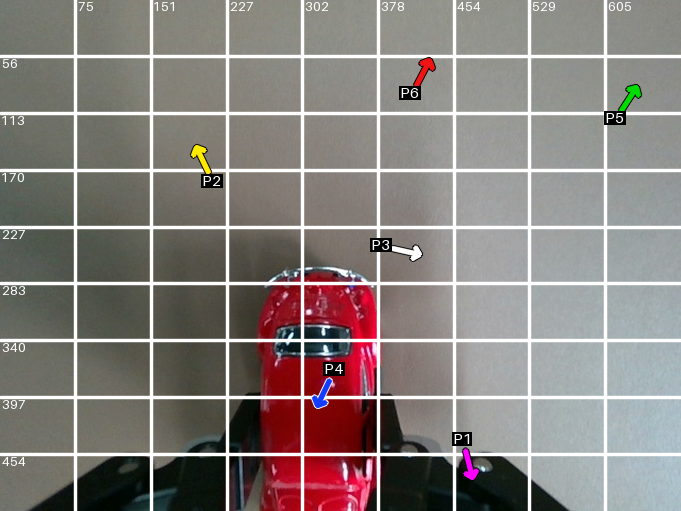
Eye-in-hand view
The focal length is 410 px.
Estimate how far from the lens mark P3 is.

0.157 m

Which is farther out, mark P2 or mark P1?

Mark P2

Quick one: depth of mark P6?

0.153 m

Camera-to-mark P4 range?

0.129 m

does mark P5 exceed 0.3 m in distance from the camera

No

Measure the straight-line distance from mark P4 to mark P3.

0.067 m

